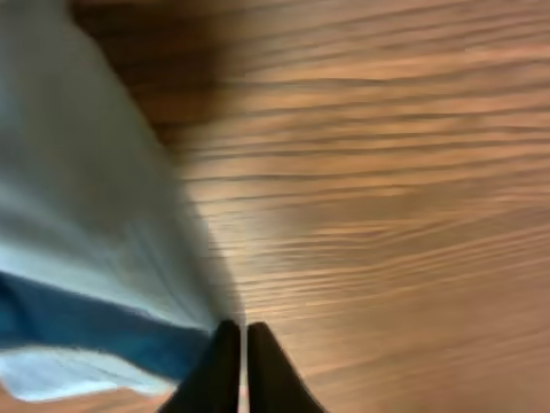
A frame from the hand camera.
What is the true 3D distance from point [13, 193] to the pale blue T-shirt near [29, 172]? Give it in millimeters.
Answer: ~10 millimeters.
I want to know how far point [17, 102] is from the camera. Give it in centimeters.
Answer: ~10.9 centimeters.
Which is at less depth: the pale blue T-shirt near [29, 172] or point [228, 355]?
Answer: Point [228, 355].
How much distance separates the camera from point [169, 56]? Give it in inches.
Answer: ~4.5 inches.
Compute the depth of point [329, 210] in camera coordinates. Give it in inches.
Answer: ~6.2 inches.
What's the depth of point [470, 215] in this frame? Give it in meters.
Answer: ~0.177 meters.
